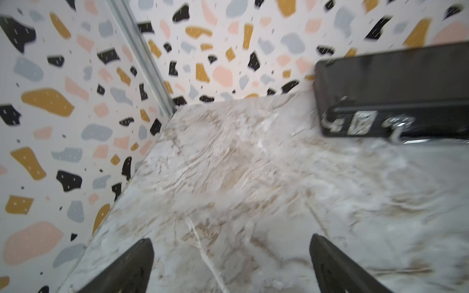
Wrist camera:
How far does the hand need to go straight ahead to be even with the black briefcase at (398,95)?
19.8 centimeters
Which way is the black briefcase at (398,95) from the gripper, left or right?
Right
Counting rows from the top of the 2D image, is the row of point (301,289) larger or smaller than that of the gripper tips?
Larger
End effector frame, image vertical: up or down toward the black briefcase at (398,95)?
Up
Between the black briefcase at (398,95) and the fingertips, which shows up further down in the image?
The fingertips
